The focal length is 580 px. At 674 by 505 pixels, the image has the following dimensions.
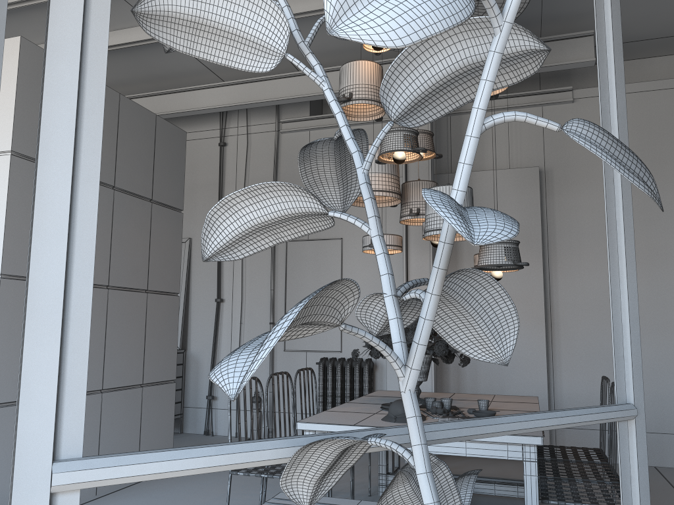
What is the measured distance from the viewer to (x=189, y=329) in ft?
24.2

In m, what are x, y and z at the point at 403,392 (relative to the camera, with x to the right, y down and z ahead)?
(0.04, 0.09, 0.38)

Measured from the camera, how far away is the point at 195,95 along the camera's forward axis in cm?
705

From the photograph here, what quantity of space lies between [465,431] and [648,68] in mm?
7089

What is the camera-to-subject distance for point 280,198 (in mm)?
473

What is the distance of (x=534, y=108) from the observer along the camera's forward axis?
640 cm

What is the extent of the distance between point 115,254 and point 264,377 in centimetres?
280

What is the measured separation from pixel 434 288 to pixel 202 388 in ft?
23.8

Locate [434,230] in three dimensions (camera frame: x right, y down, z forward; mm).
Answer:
(566, -128, 3381)

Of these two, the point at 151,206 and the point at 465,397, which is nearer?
the point at 465,397

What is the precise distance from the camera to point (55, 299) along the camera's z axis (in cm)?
47

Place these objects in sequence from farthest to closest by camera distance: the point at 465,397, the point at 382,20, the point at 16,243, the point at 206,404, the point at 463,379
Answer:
1. the point at 206,404
2. the point at 463,379
3. the point at 465,397
4. the point at 16,243
5. the point at 382,20

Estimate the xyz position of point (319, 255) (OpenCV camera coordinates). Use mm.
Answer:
(-208, 35, 6954)

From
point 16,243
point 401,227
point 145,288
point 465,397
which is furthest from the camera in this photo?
point 401,227

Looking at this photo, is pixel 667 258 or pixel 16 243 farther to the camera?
pixel 667 258

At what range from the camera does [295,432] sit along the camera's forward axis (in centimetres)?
430

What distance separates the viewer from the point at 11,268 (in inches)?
151

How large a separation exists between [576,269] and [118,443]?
4.67 metres

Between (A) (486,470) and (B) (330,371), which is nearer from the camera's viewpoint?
(A) (486,470)

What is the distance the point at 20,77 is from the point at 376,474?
13.9ft

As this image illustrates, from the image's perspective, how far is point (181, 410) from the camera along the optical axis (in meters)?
7.22

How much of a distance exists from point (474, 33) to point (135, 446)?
5.21 meters

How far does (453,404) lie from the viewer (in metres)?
3.90
